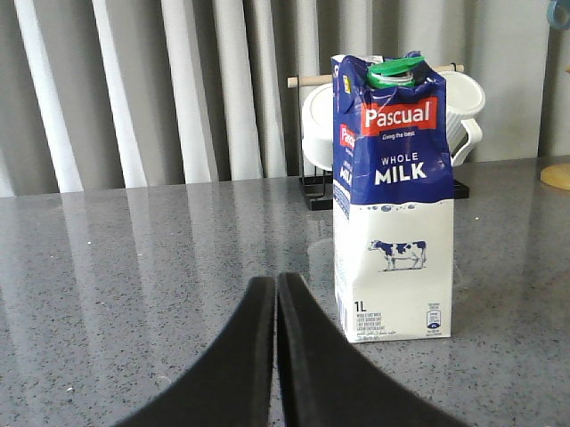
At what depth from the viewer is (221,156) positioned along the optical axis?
802 mm

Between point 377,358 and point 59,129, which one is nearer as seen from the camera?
point 377,358

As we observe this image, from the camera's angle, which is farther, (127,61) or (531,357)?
(127,61)

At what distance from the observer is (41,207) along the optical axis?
711 mm

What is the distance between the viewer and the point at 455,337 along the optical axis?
1.063 feet

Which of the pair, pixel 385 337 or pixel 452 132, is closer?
pixel 385 337

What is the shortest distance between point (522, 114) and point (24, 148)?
883 mm

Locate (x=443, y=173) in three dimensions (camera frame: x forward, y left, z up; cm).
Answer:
(28.4, -10.3, 1.3)

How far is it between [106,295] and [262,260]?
0.512 ft

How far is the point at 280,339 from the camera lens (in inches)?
3.86

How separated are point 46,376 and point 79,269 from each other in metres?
0.180

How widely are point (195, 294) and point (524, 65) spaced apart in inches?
26.27

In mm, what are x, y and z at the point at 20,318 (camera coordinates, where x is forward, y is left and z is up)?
(391, 235, -111)

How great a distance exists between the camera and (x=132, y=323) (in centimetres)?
37.2

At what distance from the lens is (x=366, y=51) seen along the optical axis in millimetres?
716

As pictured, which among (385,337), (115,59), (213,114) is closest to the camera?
(385,337)

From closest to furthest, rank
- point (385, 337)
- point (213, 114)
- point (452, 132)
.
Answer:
point (385, 337) < point (452, 132) < point (213, 114)

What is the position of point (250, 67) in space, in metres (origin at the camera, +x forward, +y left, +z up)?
(0.744, 0.059, 0.215)

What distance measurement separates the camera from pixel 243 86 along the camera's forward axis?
0.743 metres

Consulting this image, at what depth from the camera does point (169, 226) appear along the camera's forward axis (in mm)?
588

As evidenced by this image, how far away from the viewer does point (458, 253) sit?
0.455m

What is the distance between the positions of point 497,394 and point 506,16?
2.151 feet

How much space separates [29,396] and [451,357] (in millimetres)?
288
